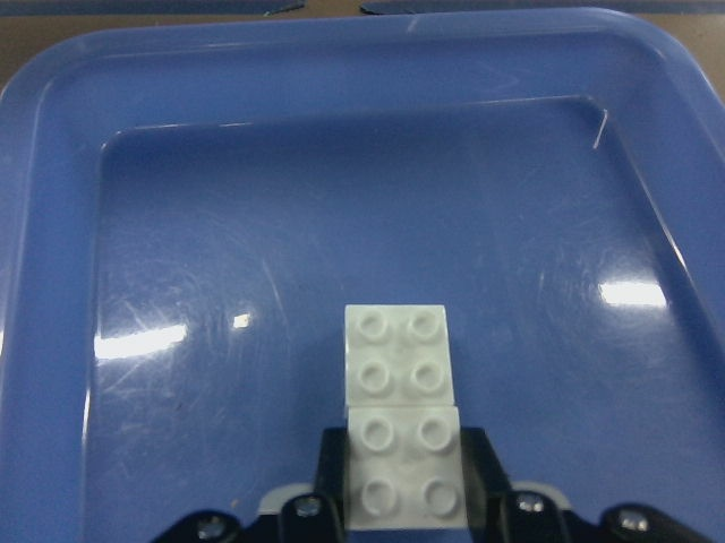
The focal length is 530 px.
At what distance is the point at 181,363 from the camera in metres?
0.173

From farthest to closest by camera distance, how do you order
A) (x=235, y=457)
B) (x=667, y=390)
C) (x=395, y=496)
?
(x=667, y=390)
(x=235, y=457)
(x=395, y=496)

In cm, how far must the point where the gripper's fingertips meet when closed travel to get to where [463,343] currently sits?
4.7

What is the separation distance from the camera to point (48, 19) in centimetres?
24.2

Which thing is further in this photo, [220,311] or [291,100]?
[291,100]

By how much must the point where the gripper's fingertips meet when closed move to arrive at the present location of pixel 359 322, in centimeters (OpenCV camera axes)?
(-1.3, -4.2, 0.3)

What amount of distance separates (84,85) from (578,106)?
0.673 ft

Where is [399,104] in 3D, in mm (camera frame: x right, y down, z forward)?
(15, -72, 228)

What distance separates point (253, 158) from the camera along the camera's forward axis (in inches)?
8.38

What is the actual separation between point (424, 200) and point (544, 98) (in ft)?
0.268

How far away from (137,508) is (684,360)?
0.614ft

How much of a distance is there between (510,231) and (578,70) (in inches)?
3.37

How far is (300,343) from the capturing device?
0.180 meters

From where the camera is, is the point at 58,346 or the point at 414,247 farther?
the point at 414,247

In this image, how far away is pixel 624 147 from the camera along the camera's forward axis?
0.755 feet

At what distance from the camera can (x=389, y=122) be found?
0.226 meters

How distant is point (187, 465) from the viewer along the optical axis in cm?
16.0

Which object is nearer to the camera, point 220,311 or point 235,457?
point 235,457

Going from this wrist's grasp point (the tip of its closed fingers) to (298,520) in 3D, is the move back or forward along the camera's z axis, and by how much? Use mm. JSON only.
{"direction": "back", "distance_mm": 52}

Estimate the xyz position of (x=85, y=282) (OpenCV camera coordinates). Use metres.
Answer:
(-0.096, 0.004, 0.181)

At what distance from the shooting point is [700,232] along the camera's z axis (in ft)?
0.660

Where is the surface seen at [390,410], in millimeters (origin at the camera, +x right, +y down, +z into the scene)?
(7, 40, 152)

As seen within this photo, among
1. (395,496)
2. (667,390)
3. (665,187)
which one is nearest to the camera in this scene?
(395,496)

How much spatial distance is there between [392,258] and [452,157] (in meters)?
0.055

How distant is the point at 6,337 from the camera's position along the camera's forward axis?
14.5cm

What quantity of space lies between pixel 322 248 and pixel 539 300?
83mm

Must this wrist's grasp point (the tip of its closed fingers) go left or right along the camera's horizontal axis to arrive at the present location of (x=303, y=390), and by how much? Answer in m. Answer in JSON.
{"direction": "left", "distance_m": 0.032}
